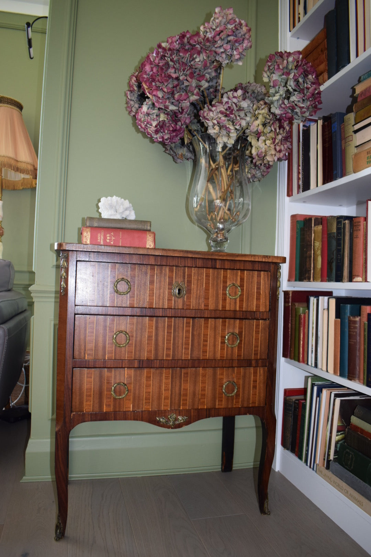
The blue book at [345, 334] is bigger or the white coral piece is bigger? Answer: Going with the blue book.
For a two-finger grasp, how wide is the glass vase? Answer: Somewhere near 0.17m.
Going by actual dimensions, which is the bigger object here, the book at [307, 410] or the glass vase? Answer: the glass vase
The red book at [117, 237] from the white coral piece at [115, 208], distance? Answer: Approximately 0.16m.
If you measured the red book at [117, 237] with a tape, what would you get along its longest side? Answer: I'd put the red book at [117, 237] at 0.20m.
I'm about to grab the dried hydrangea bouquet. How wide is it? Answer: Best guess: 0.52m.
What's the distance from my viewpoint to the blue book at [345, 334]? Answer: Close to 1.48m.
